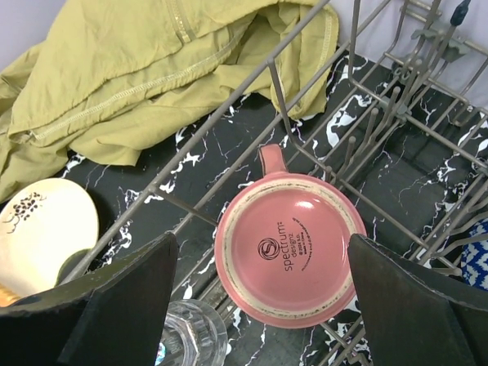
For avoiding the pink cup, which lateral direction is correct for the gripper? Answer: Left
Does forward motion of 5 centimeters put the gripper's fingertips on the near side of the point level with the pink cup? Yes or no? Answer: No
